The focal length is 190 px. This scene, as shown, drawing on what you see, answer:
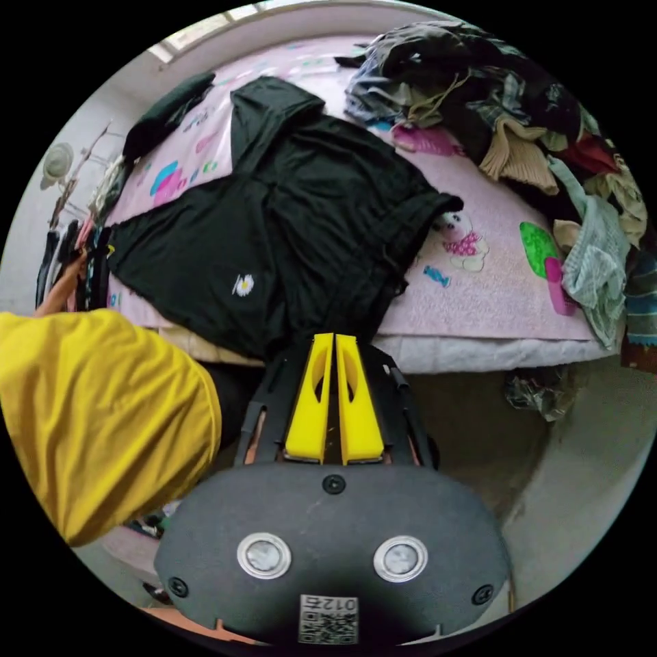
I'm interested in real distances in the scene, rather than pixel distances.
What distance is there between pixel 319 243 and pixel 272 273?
68 mm

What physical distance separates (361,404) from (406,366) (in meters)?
0.174

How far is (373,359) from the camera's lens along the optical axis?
95mm

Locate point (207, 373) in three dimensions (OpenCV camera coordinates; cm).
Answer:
(-18.6, 6.1, 25.9)

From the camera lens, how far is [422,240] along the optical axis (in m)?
0.203

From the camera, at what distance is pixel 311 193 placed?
0.226m

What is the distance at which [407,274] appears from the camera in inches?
8.53

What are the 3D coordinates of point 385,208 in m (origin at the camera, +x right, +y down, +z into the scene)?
(0.073, -0.157, 0.204)

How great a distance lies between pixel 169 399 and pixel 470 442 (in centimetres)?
124.8

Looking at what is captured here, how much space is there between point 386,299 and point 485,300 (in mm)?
142

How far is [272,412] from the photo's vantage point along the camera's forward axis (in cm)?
6.8

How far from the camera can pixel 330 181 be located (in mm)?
218

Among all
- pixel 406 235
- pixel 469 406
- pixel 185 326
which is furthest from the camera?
pixel 469 406

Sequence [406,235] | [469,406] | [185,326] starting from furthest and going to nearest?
1. [469,406]
2. [185,326]
3. [406,235]

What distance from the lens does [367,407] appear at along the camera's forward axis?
0.071 meters

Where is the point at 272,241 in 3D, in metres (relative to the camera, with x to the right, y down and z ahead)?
(-0.073, -0.123, 0.232)

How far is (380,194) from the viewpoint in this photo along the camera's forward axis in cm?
20.4

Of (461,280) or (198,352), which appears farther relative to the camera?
(198,352)

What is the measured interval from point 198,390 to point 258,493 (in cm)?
25.5

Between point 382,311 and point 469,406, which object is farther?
point 469,406

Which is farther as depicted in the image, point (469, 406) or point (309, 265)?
point (469, 406)

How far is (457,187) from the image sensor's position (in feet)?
0.658

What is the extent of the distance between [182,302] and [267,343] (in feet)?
0.574
